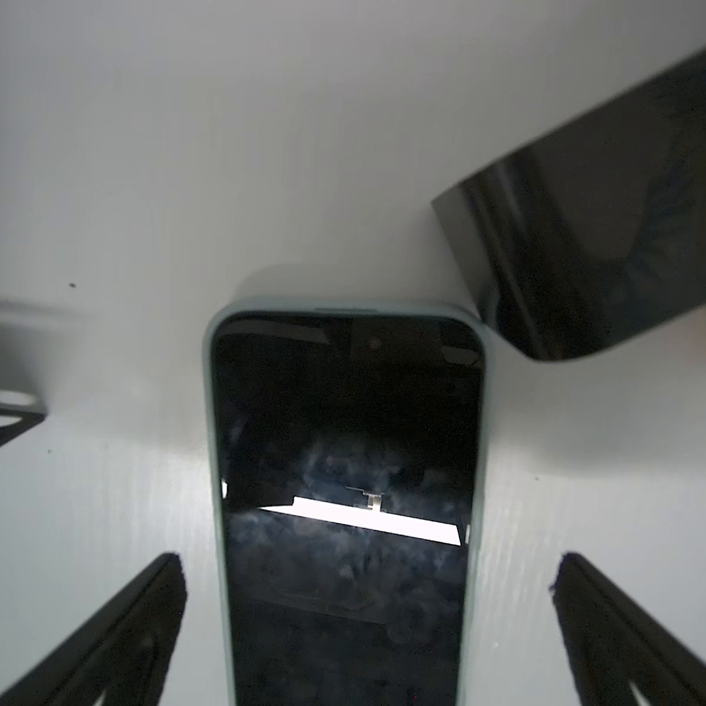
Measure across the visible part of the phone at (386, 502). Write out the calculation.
Physical span ≈ 7.4 cm
Opposite edges: (214, 502), (482, 502)
Span in pixels = 482 - 214 = 268 px
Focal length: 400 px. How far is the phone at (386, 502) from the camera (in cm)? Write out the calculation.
Depth = focal length × physical span / span in pixels = 400 × 7.4 / 268 = 11.0 cm
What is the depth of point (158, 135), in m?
0.10
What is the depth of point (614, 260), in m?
0.06
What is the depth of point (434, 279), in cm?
10.5
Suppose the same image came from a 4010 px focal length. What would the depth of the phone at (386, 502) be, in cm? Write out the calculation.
Depth = focal length × physical span / span in pixels = 4010 × 7.4 / 268 = 110.7 cm
